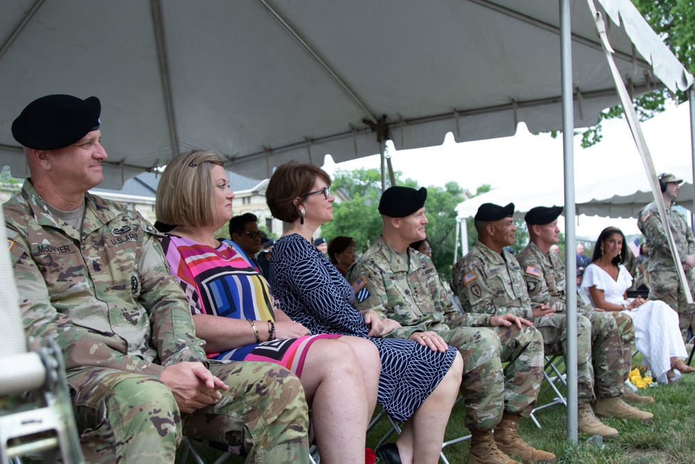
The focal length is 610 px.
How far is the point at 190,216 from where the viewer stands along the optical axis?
2.62 meters

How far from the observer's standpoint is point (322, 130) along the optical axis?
588cm

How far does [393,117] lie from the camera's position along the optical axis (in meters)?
5.64

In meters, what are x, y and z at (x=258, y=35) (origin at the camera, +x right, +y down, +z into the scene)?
(-0.68, -1.50, 4.65)

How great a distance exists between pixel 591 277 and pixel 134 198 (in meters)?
30.3

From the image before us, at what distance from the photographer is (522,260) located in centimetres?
493

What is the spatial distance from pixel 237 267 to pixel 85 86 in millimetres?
3072

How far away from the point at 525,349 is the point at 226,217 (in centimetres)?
193

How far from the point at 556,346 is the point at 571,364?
0.74m

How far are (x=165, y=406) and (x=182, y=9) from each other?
3483 millimetres

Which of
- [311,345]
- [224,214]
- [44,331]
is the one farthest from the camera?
[224,214]

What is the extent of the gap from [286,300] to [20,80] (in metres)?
3.06

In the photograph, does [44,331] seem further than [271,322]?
No

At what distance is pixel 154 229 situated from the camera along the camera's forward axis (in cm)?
237

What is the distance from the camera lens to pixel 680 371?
18.4ft

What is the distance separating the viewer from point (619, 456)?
10.6 ft

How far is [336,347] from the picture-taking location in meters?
2.19

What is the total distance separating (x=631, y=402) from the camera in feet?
14.9

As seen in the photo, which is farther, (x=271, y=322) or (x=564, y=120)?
(x=564, y=120)

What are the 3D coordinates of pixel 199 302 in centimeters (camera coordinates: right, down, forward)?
(-60, 29, 246)

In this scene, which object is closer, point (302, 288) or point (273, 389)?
point (273, 389)

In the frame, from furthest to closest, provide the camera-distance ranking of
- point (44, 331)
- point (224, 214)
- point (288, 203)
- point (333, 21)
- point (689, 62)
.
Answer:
1. point (689, 62)
2. point (333, 21)
3. point (288, 203)
4. point (224, 214)
5. point (44, 331)

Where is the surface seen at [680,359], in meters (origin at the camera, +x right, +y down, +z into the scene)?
(3.04, 1.16, 5.54)
